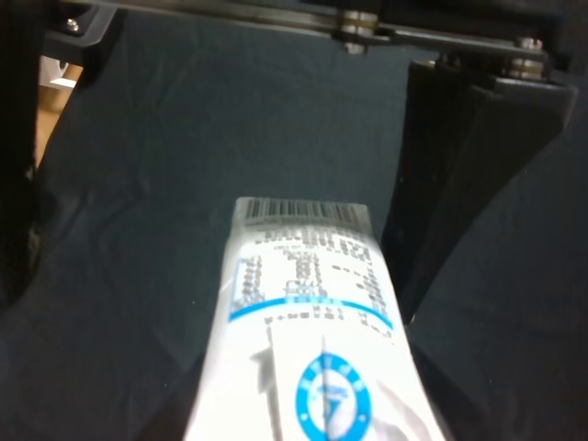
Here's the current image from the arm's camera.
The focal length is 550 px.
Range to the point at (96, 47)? 47.6cm
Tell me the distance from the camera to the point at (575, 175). 54.1cm
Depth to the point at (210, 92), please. 49.3cm
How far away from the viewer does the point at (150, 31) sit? 50.9cm
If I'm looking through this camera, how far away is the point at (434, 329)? 43.3cm
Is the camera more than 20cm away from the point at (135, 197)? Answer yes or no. yes
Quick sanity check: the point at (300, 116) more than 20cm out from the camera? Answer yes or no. yes
